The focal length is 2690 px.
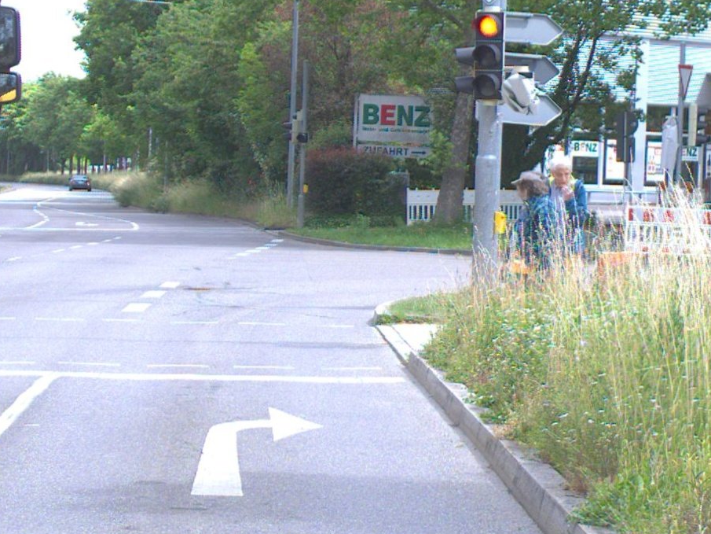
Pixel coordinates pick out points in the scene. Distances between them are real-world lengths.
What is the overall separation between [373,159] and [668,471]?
6007 centimetres

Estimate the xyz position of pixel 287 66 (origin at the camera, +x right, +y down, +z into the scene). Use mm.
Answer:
(-1940, -5679, 76749)

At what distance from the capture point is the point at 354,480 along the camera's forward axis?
13723 millimetres

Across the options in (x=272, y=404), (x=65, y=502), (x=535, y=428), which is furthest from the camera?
(x=272, y=404)

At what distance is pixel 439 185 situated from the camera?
7175 centimetres

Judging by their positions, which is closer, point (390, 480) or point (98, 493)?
point (98, 493)

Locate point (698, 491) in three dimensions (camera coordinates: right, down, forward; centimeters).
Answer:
(136, 89, 1074)

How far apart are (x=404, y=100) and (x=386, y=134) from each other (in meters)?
1.03

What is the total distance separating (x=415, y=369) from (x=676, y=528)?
40.1 feet

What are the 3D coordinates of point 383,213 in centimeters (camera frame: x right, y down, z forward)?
(73, -141, 7084)

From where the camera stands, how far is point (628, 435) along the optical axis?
12045 millimetres

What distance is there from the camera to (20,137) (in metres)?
18.1

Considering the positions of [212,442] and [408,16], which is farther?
[408,16]

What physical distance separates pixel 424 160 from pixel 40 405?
54.8m

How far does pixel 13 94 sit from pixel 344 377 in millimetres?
4726

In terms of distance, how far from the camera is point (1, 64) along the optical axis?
18.0m

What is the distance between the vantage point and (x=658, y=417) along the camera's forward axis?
12.0 m

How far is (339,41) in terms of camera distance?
75355mm

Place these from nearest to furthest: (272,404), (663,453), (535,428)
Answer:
(663,453), (535,428), (272,404)

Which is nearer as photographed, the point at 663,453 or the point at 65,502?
the point at 663,453

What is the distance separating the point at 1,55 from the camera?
17970 mm

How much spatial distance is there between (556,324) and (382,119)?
2126 inches

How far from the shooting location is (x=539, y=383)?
15.6 m
